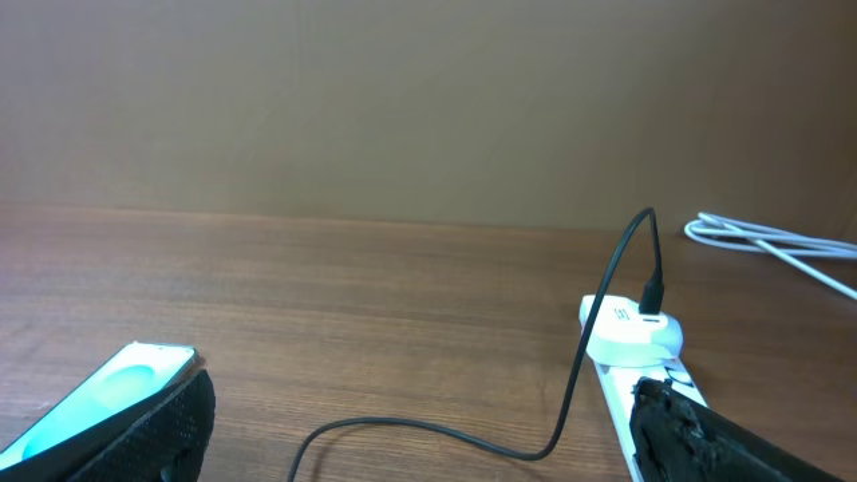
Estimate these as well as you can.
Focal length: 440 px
Q1. how much further forward from the jaw tips to the phone
(in millimeters)
A1. 204

Q2. What is the lateral distance, with direction, from the gripper tips to the phone, in millimeters? Use signs: + is right.
A2. -227

